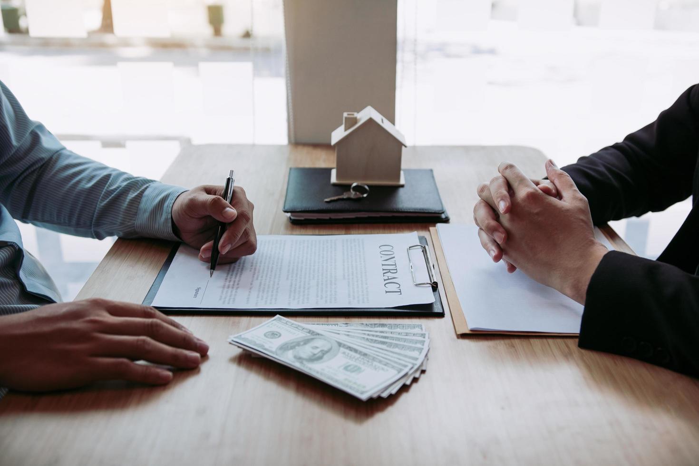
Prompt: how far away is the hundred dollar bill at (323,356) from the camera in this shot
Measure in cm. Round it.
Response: Roughly 73 cm from the viewpoint.

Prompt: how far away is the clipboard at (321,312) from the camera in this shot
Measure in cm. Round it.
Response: Roughly 81 cm from the viewpoint.

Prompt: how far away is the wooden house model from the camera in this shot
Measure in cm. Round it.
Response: Roughly 109 cm from the viewpoint.

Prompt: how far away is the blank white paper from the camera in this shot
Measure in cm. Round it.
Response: Roughly 84 cm from the viewpoint.

